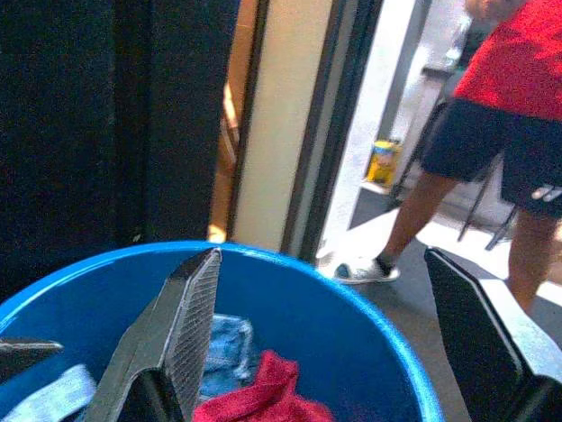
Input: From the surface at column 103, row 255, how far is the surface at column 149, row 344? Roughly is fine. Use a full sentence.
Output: From the surface at column 103, row 255 to the surface at column 149, row 344 it is 28 centimeters.
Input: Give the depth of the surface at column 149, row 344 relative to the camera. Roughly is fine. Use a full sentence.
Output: As far as I can tell, the surface at column 149, row 344 is 7 centimeters from the camera.
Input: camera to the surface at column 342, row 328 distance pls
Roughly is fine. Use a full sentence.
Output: The range from the camera to the surface at column 342, row 328 is 35 centimeters.
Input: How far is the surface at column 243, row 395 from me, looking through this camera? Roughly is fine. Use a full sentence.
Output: The range from the camera to the surface at column 243, row 395 is 33 centimeters.
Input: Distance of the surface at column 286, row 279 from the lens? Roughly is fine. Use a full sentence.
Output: The depth of the surface at column 286, row 279 is 38 centimeters.
